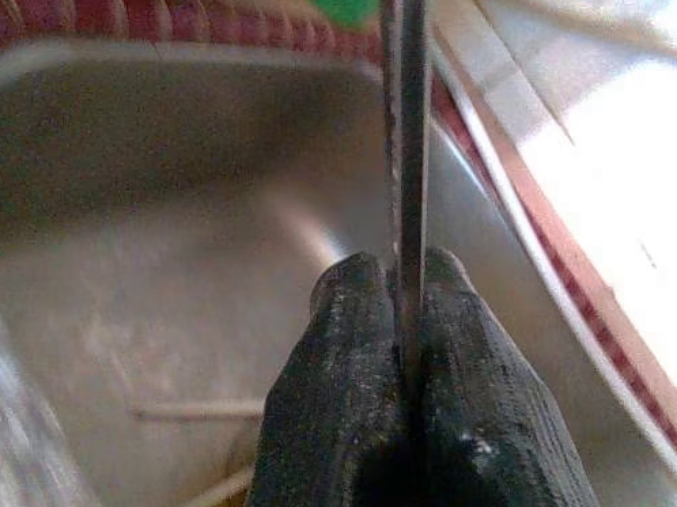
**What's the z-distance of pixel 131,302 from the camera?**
~12.1 in

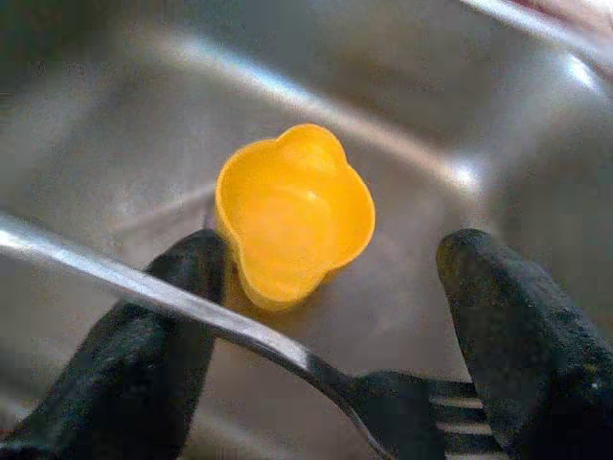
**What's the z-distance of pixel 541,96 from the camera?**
~10.7 in

